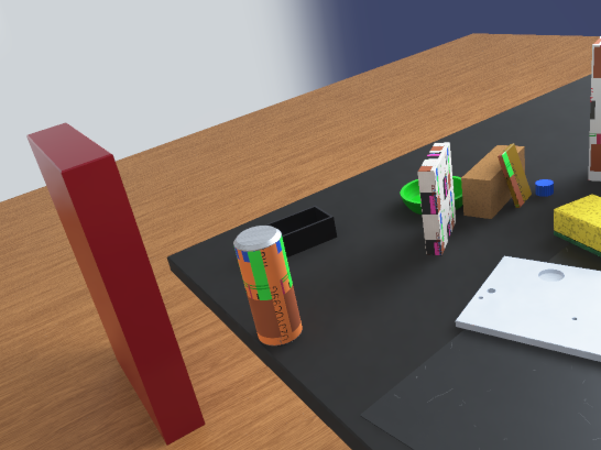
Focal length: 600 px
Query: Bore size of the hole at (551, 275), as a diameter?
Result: around 2.7cm
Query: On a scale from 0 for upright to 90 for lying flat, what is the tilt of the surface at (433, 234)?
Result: around 0°
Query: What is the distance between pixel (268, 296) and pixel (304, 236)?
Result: around 23.4cm
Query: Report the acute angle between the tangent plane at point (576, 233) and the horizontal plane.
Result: around 89°
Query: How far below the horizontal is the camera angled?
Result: around 26°
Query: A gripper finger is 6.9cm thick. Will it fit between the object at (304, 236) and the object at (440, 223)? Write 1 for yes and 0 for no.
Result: 1
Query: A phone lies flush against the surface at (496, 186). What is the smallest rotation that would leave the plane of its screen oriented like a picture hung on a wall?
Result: around 0°
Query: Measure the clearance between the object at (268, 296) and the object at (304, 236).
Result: around 15.4cm
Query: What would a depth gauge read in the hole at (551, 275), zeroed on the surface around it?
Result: around 0.5cm
